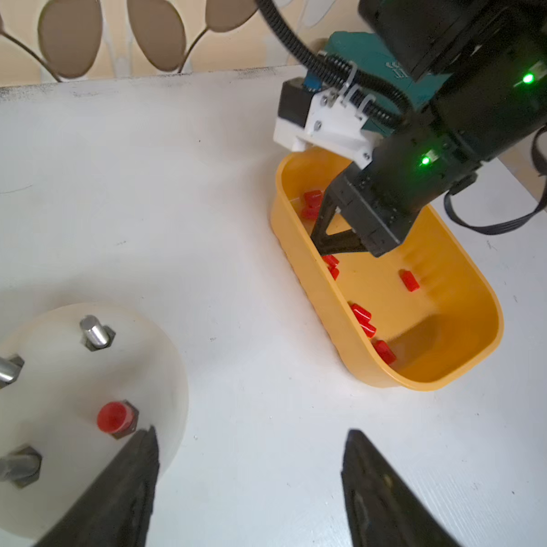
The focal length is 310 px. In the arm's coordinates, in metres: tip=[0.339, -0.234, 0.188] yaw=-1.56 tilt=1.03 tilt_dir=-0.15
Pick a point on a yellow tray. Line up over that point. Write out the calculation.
Yellow tray: at (444, 331)
Where the gripper would land: (196, 460)
Offset right in the image ≈ 0.253 m
Offset up in the image ≈ 0.112 m
Image right, in the arm's axes = (cos(yaw), sin(yaw)) = (cos(-1.56), sin(-1.56)) = (0.011, -1.000)
Image up, in the arm's axes = (-sin(yaw), cos(yaw)) = (1.000, 0.011)
Move = offset right · image right + offset up · image up = 0.253 · (0.011, -1.000) + 0.112 · (1.000, 0.011) = (0.115, -0.252) m
Target = tip + move = (0.339, -0.234) + (0.115, -0.252) = (0.454, -0.486) m
Distance to move = √(0.115² + (-0.252)²) = 0.277 m
Lined up to begin with (within 0.02 m)? 0.277 ≥ 0.02, so no
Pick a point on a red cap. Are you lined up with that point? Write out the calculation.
Red cap: at (115, 416)
Where the gripper would land: (196, 460)
Offset right in the image ≈ -0.046 m
Offset up in the image ≈ 0.011 m
Image right, in the arm's axes = (cos(yaw), sin(yaw)) = (cos(-1.56), sin(-1.56)) = (0.011, -1.000)
Image up, in the arm's axes = (-sin(yaw), cos(yaw)) = (1.000, 0.011)
Move = offset right · image right + offset up · image up = -0.046 · (0.011, -1.000) + 0.011 · (1.000, 0.011) = (0.010, 0.046) m
Target = tip + move = (0.339, -0.234) + (0.010, 0.046) = (0.349, -0.188) m
Distance to move = √(0.010² + 0.046²) = 0.047 m
Lined up (within 0.02 m)? 0.047 ≥ 0.02, so no
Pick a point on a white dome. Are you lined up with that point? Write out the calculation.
White dome: at (60, 378)
Where the gripper would land: (196, 460)
Offset right in the image ≈ -0.075 m
Offset up in the image ≈ 0.028 m
Image right, in the arm's axes = (cos(yaw), sin(yaw)) = (cos(-1.56), sin(-1.56)) = (0.011, -1.000)
Image up, in the arm's axes = (-sin(yaw), cos(yaw)) = (1.000, 0.011)
Move = offset right · image right + offset up · image up = -0.075 · (0.011, -1.000) + 0.028 · (1.000, 0.011) = (0.027, 0.075) m
Target = tip + move = (0.339, -0.234) + (0.027, 0.075) = (0.366, -0.159) m
Distance to move = √(0.027² + 0.075²) = 0.080 m
Lined up (within 0.02 m)? 0.080 ≥ 0.02, so no
